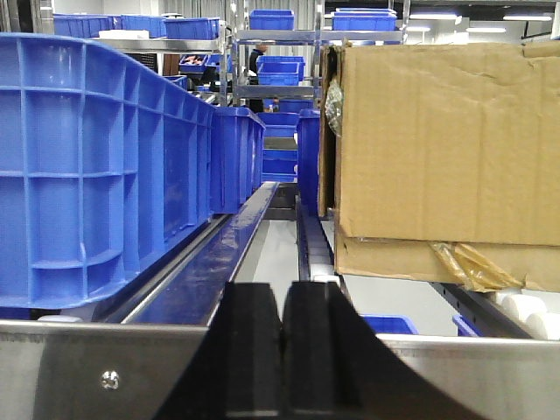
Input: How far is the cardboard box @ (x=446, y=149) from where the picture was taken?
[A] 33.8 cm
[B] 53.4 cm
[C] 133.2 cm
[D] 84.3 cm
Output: [A] 33.8 cm
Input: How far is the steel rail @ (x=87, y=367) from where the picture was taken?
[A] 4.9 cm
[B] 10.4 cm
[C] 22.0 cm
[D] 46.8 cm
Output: [C] 22.0 cm
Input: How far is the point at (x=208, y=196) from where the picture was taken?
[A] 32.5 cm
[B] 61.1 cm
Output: [B] 61.1 cm
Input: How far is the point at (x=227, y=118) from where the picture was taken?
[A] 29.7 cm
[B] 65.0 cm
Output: [B] 65.0 cm
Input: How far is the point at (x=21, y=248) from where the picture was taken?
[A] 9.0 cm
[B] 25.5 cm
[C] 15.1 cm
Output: [B] 25.5 cm
